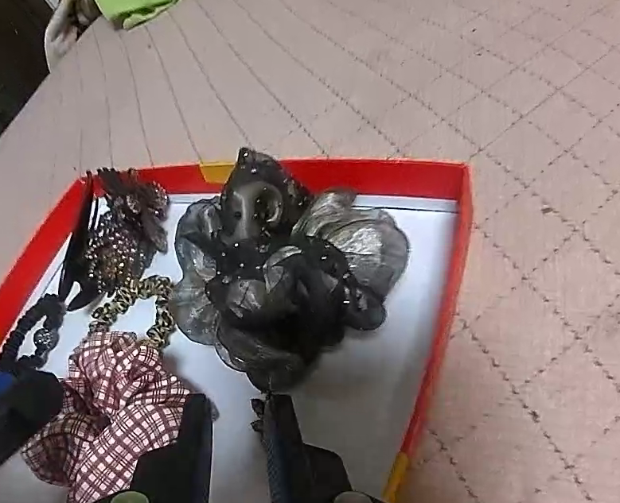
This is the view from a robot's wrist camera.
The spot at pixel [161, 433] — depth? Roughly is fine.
From the lens, the spot at pixel [161, 433] is about 16 cm away.
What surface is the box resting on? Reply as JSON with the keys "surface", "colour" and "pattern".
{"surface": "quilted fabric cover", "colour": "pale pink-beige", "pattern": "stitched crisscross lines"}
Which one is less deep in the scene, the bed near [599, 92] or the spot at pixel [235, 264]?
Depth-wise, of the bed near [599, 92] and the spot at pixel [235, 264], the nearer is the spot at pixel [235, 264].
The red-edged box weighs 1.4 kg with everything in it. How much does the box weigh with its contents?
1.4 kg
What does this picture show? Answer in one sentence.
A red-edged box with a white inside holds several hair accessories, including a checked scrunchie and a dark, sheer ruffled one, with dark gripper jaws reaching in from the bottom of the view.
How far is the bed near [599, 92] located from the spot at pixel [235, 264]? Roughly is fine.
The estimated distance from the spot at pixel [235, 264] to the bed near [599, 92] is 23 cm.
